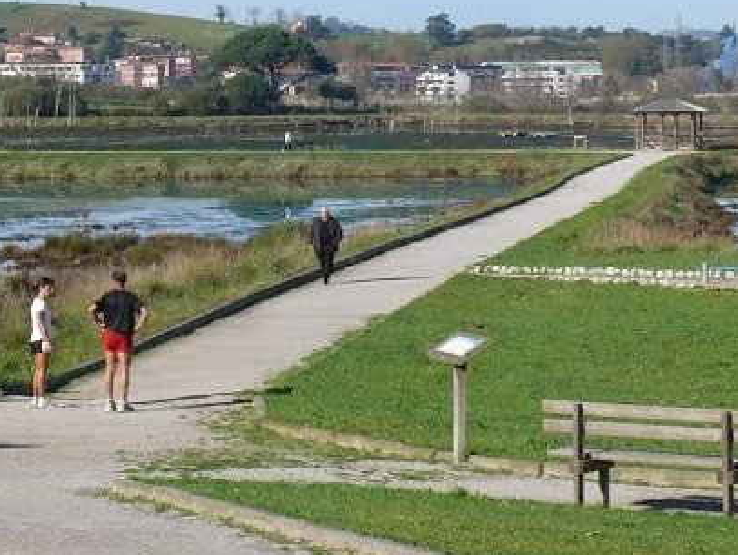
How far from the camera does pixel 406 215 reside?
66.7m

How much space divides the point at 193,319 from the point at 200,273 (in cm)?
758

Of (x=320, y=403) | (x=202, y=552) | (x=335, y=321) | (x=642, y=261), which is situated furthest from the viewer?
(x=642, y=261)

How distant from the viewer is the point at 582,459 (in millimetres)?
17583

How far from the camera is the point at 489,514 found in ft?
52.3

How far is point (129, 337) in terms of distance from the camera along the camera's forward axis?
24116 mm

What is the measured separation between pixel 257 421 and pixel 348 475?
3923mm

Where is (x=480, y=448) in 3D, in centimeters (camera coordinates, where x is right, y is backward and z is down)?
(102, -2056, 156)

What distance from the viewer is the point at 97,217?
232 feet

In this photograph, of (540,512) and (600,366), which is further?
(600,366)

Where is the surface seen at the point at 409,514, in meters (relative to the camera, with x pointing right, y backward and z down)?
(0.28, -15.69, 1.65)

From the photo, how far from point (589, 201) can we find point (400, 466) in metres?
40.9

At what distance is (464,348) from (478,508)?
3.67m

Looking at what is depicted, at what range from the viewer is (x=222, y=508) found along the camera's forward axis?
15.6 m

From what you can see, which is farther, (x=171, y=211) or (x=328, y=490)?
(x=171, y=211)

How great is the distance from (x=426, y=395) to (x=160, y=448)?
4121 millimetres

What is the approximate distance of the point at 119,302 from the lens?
24160 mm

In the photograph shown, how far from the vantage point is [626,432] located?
17495 millimetres

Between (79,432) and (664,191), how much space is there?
44479 millimetres

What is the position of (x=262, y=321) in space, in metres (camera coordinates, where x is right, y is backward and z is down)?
(-1.53, -32.29, 0.63)

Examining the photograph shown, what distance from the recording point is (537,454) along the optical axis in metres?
20.3

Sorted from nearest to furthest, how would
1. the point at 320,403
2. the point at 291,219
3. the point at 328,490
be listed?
1. the point at 328,490
2. the point at 320,403
3. the point at 291,219

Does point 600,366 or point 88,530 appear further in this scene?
point 600,366
